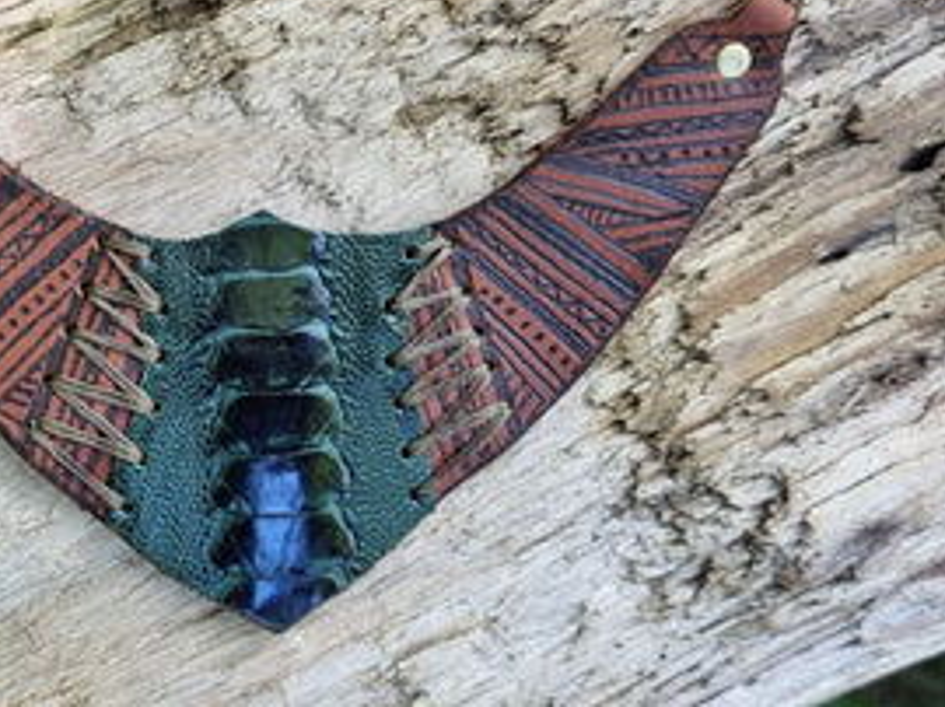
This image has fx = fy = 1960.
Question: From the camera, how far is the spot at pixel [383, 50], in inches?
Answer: 15.9 inches

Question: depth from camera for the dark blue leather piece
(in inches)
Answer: 15.1 inches

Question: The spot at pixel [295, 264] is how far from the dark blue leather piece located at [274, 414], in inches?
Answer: 1.2 inches

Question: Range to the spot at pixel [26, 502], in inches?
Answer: 15.0 inches

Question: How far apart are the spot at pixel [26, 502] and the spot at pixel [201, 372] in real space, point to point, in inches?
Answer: 1.7 inches

